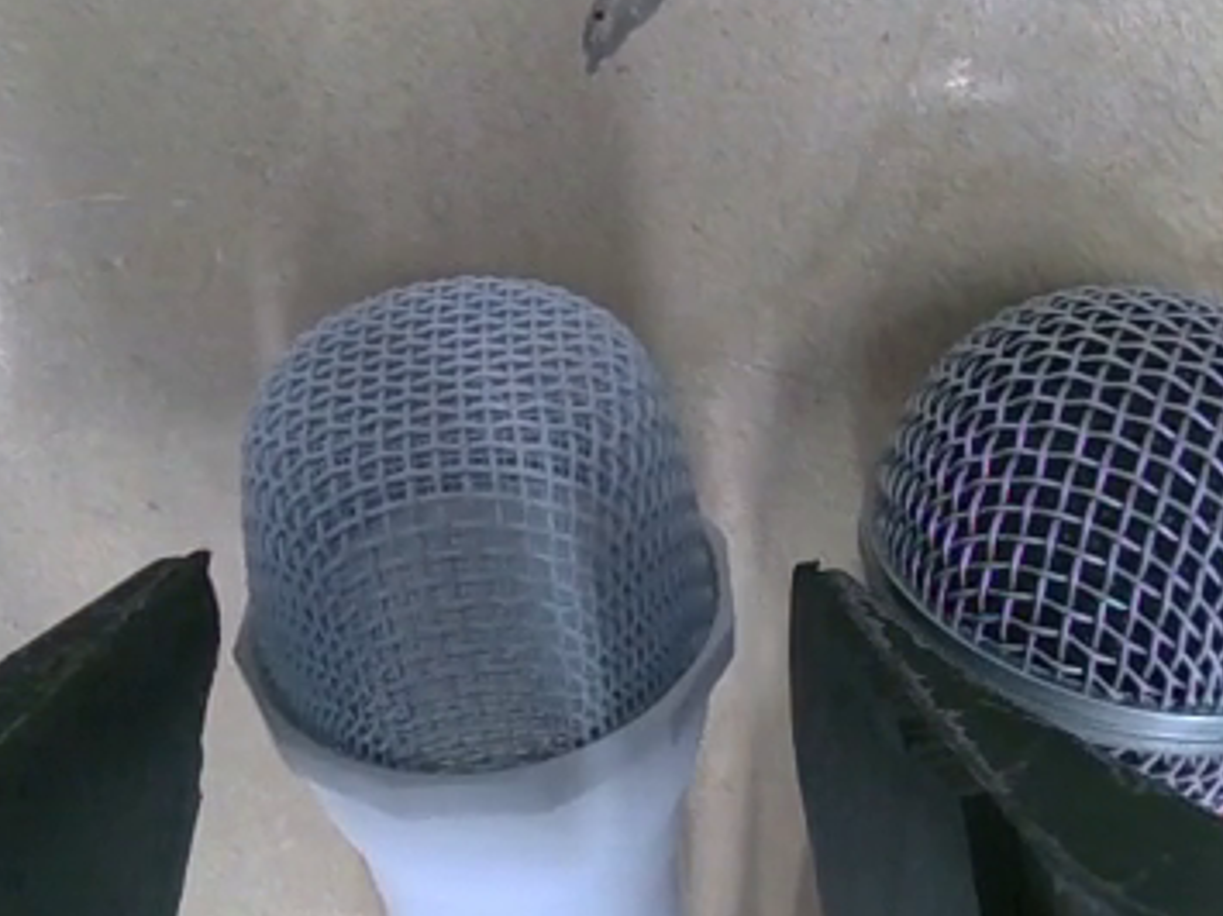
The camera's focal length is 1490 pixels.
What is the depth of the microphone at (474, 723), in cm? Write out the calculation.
Real size ≈ 4.1 cm
Edges: (264, 714), (701, 734)
Size in pixels = √((701 − 264)² + (734 − 714)²) = 437 px
Distance = focal length × real size / size in pixels = 1490 × 4.1 / 437 = 14.0 cm
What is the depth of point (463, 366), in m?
0.136
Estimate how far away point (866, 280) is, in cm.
16.4
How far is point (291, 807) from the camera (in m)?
0.199
